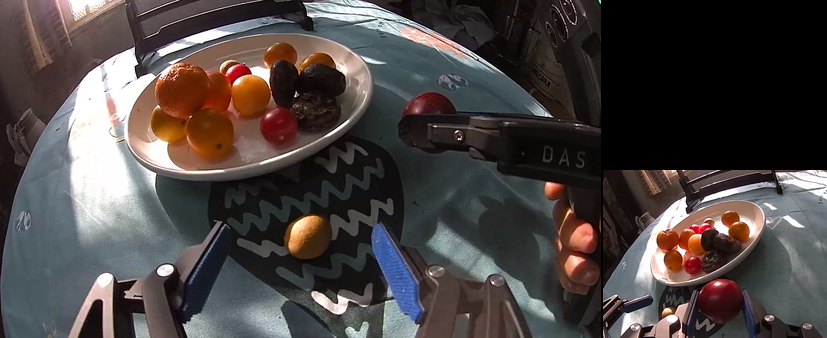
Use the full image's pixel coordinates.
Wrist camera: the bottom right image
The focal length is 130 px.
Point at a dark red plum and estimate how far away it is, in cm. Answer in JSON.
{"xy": [720, 300], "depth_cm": 9.8}
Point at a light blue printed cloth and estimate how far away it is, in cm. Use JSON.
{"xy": [818, 292], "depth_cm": 12.1}
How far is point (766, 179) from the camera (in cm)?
37.2
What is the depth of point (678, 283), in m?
0.172
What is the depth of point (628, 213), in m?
1.242
